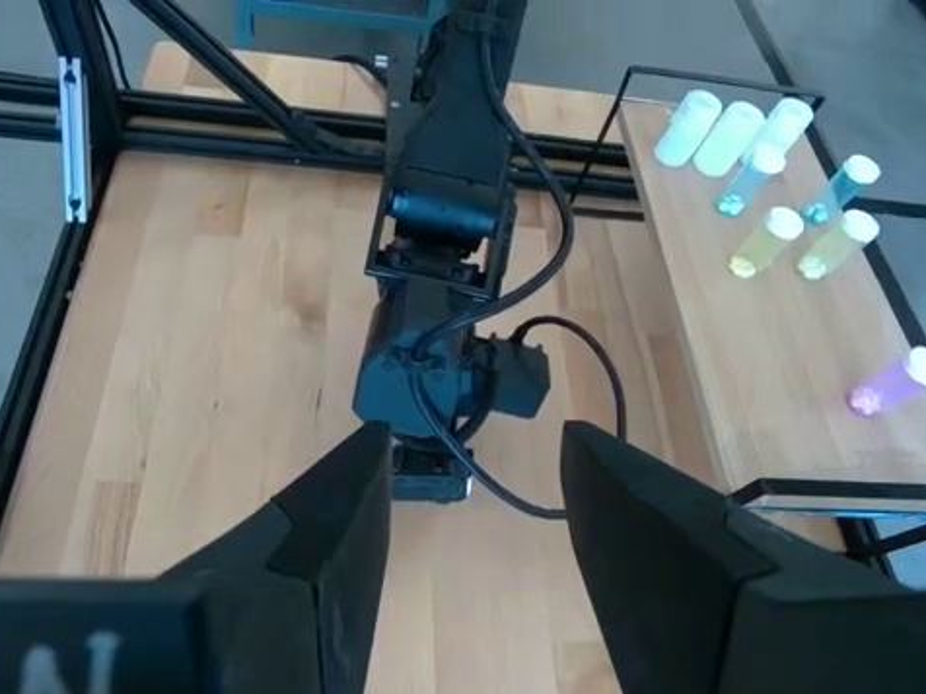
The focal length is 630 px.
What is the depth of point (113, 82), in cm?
64.5
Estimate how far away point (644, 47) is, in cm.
248.6
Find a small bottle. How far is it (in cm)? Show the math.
Pixel: (781, 230)
Opposite edges: (734, 273), (794, 212)
Apparent size = √((794 − 734)² + (273 − 212)²) = 86 px
Physical size ≈ 6.3 cm
Distance = focal length × physical size / apparent size = 630 × 6.3 / 86 = 46.2 cm
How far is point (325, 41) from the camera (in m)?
2.124
